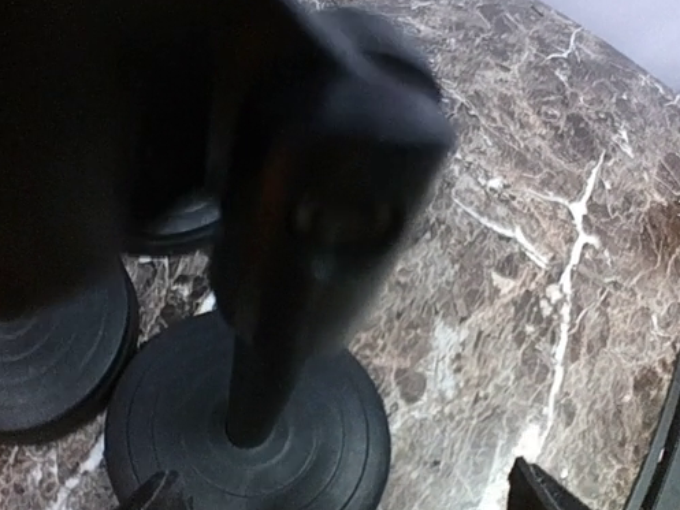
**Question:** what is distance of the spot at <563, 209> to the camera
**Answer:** 30 centimeters

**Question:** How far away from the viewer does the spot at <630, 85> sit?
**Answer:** 47 centimeters

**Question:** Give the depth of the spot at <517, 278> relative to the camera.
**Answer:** 25 centimeters

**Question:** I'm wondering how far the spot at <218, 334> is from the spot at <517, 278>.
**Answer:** 17 centimeters

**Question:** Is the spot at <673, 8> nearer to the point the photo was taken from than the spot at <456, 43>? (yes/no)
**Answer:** No

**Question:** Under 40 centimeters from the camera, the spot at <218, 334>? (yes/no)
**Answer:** Yes

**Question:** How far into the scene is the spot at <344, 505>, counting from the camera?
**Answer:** 15 centimeters

